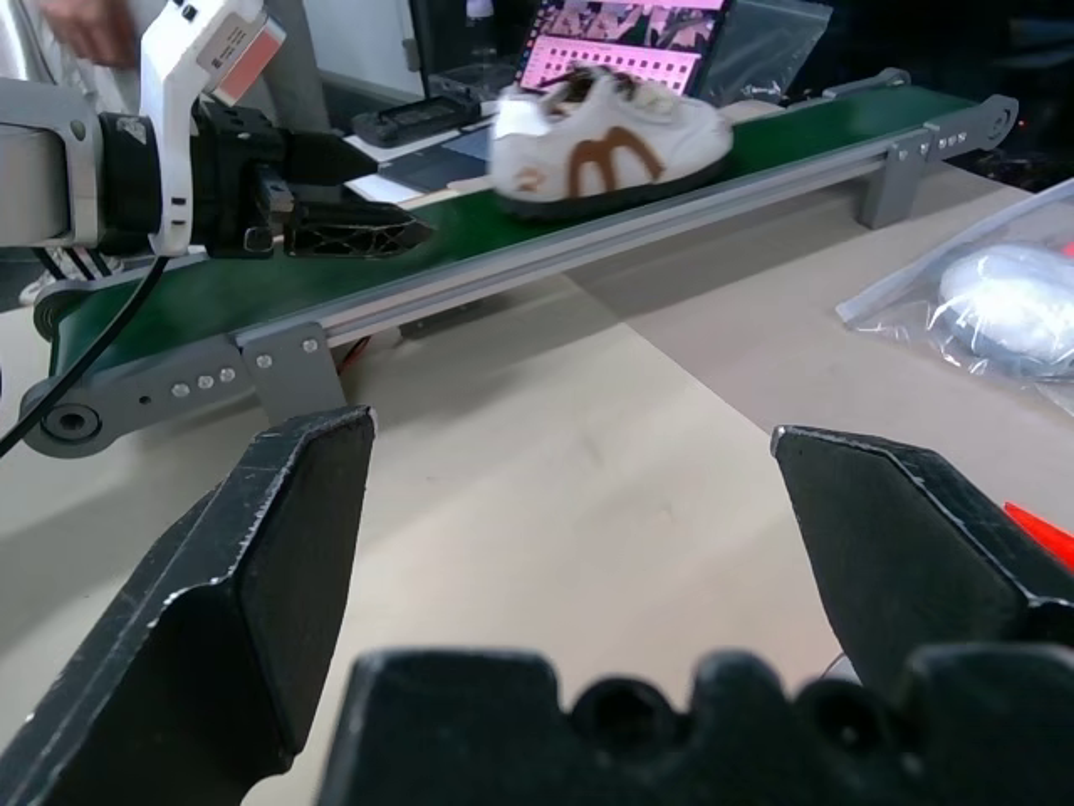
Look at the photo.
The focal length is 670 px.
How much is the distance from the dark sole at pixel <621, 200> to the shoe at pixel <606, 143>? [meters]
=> Around 0.036 m.
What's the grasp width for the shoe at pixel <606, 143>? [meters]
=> It's about 0.077 m across.
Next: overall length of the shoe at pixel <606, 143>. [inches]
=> Probably 5.5 in.
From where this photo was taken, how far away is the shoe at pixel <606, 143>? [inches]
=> The camera is 14.4 in from the shoe at pixel <606, 143>.
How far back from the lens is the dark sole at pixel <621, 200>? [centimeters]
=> 39.0 cm from the camera.
